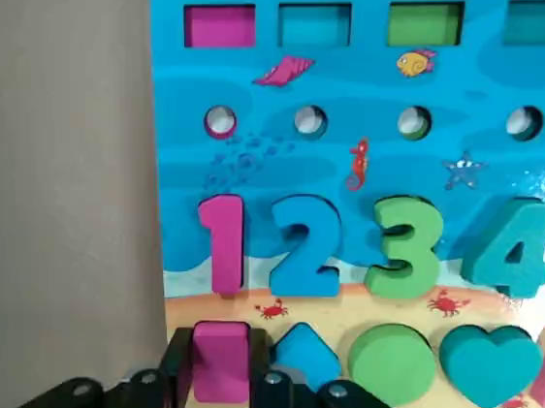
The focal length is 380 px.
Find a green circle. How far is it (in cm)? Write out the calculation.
Location: (392, 363)
Opposite edges: (359, 338), (429, 386)
Apparent size = √((429 − 359)² + (386 − 338)²) = 85 px
Real size ≈ 3.5 cm
Distance from the camera = focal length × real size ÷ apparent size = 380 × 3.5 ÷ 85 = 15.6 cm
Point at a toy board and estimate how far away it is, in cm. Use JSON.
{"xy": [353, 141], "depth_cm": 13.7}
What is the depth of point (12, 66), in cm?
14.3
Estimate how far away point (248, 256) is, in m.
0.149
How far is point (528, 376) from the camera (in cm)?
14.9
